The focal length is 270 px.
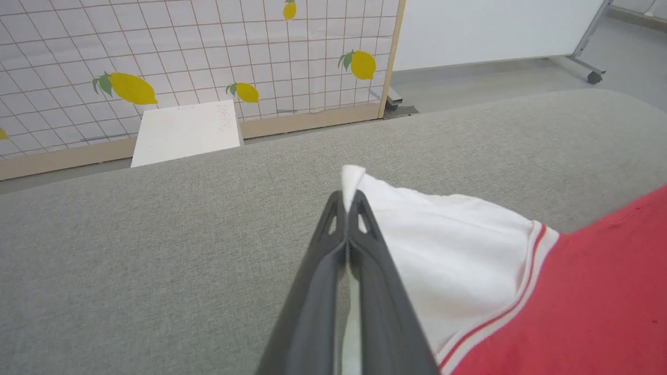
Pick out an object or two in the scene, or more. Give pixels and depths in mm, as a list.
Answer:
- lemon-printed grid panel (177, 51): 585 mm
- flat white slab (186, 132): 622 mm
- red short-sleeved jersey T-shirt (595, 300): 174 mm
- grey fabric-covered table (150, 257): 194 mm

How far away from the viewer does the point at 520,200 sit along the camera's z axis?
0.792 ft

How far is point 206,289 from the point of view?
0.588 feet

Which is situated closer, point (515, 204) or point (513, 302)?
point (513, 302)

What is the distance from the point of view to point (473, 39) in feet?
3.37

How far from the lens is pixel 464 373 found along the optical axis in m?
0.14

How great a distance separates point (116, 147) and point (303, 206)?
73.4 cm

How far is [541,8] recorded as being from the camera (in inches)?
39.92

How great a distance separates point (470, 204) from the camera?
18.5 centimetres

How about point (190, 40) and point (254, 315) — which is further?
point (190, 40)

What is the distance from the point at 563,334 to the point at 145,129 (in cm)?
78.0

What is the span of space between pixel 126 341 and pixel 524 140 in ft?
1.34

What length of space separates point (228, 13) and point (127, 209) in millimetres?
522

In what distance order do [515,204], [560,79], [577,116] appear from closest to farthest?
[515,204] → [577,116] → [560,79]

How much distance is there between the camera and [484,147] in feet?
0.97

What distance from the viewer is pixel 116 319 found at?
0.543ft

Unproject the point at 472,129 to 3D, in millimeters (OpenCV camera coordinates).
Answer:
(171, -72, 325)

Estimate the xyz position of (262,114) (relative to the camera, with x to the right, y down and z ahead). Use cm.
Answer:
(-20.5, -21.1, 77.1)
